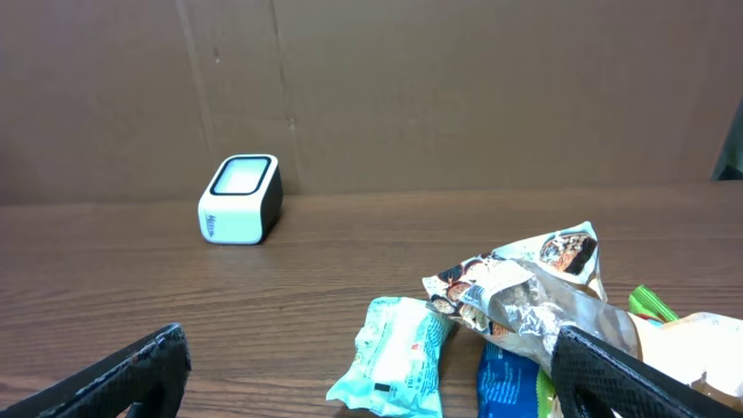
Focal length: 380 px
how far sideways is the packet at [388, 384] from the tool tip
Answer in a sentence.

Lining my fingers up with the packet at [388, 384] takes a sideways move of 1.3 centimetres to the right.

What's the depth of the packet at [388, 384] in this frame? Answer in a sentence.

The photo places the packet at [388, 384] at a depth of 25.4 centimetres.

